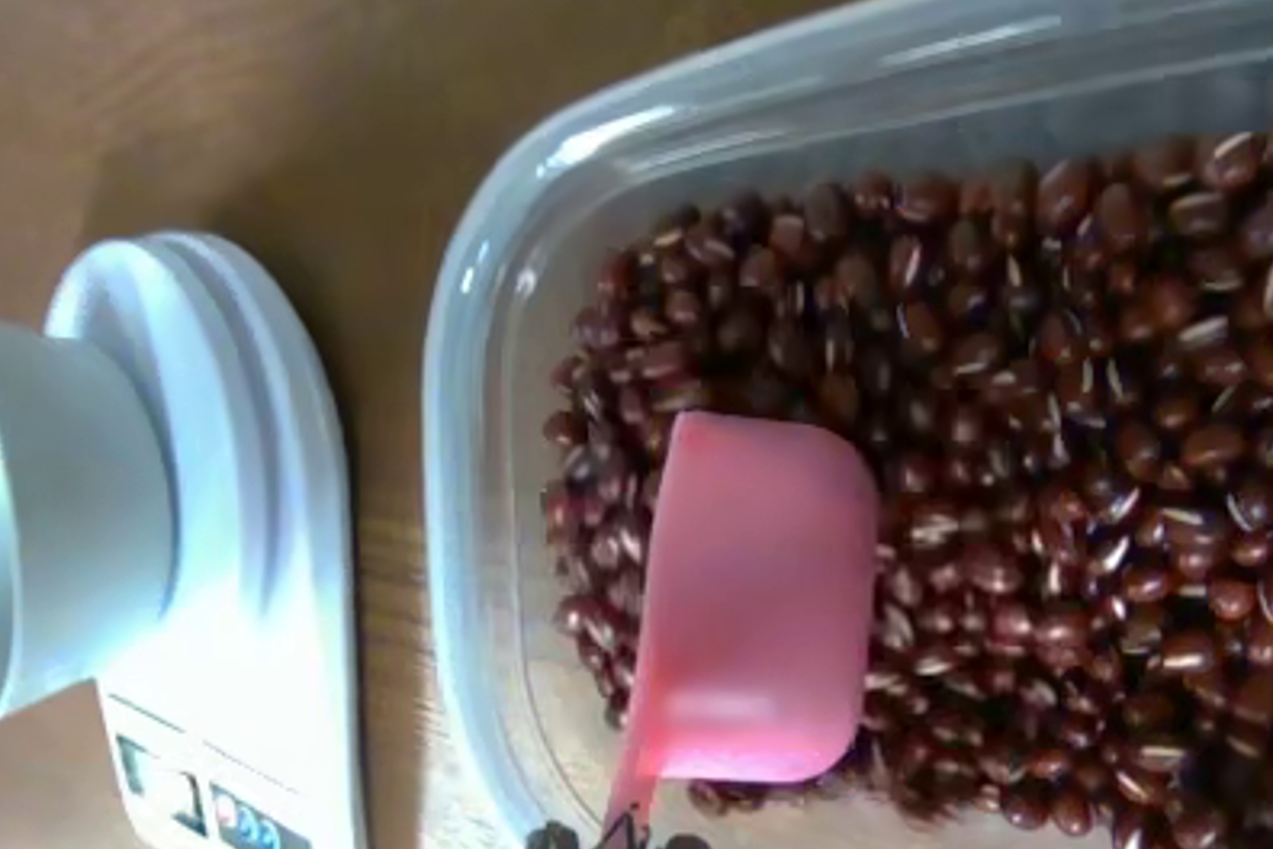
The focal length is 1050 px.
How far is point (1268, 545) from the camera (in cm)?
12.0
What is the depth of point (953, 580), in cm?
14.0
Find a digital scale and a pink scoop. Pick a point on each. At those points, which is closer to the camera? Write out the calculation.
Digital scale: pixel (233, 686), depth ~ 32.2 cm
Pink scoop: pixel (753, 651), depth ~ 11.9 cm
Compare the depths: 11.9 < 32.2
Closer to the camera: pink scoop
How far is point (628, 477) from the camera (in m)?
0.158
